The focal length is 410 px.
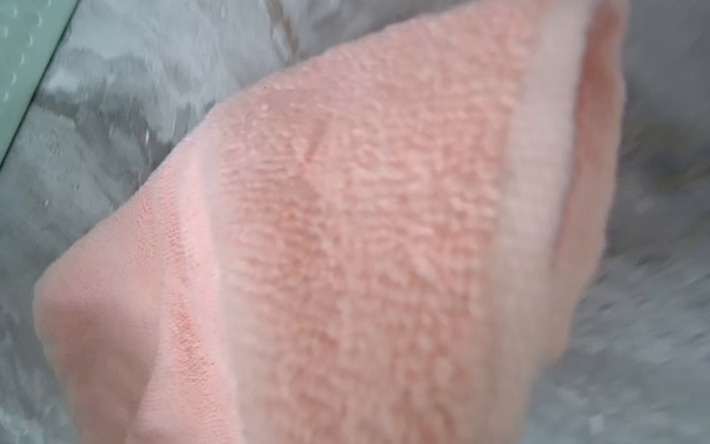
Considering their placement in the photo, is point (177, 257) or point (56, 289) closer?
point (177, 257)

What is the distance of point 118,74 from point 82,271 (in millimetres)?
120

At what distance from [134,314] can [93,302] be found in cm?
3.3

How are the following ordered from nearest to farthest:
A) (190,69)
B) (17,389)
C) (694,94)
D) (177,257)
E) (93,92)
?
(694,94) → (177,257) → (190,69) → (93,92) → (17,389)

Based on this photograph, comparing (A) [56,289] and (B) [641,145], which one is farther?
(A) [56,289]

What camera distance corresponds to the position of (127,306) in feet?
0.786

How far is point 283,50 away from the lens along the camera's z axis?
217 mm

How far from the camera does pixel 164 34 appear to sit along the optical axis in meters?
0.249

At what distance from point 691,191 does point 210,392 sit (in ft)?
0.731

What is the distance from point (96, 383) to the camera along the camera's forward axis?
0.831 ft

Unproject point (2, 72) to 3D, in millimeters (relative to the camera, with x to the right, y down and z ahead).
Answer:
(-238, -95, 269)

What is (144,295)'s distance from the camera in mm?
233

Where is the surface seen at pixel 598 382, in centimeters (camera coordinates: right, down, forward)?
(9.4, 5.8, 16.6)

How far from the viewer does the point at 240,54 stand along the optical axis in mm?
228

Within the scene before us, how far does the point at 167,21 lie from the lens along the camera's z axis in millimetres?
247

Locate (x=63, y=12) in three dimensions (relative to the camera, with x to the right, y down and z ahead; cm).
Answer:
(-20.0, -13.5, 27.2)

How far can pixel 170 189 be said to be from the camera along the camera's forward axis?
218 mm

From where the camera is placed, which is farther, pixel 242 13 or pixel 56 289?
pixel 56 289

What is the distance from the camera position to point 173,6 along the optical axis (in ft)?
0.806

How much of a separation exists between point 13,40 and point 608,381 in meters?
0.376

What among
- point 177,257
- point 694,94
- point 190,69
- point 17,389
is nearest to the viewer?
point 694,94

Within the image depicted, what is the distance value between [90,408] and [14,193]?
0.169 meters

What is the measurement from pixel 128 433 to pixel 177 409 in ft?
0.139
